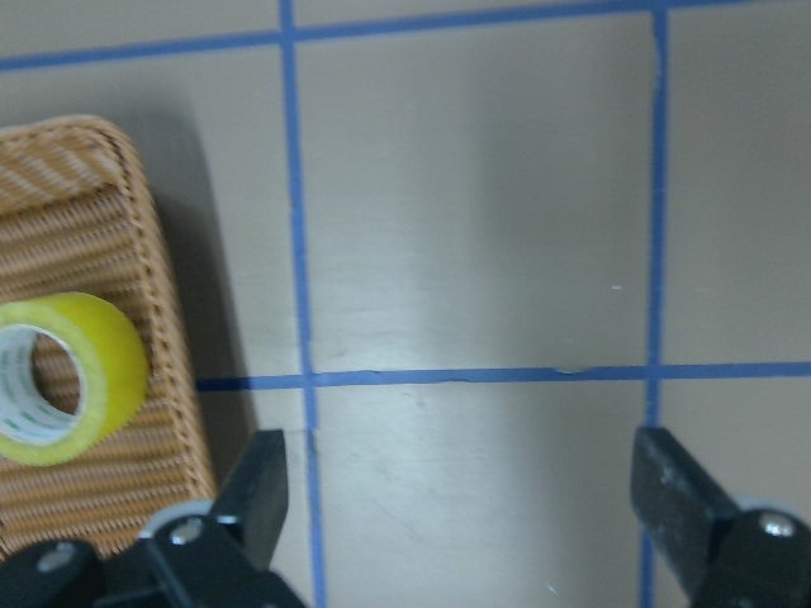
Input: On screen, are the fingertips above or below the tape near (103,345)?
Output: Below.
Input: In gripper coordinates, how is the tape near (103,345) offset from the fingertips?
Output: 21.8 centimetres to the left; 3.5 centimetres down; 21.6 centimetres forward.
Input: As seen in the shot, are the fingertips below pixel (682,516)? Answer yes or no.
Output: No.
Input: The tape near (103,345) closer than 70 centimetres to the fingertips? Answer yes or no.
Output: Yes.
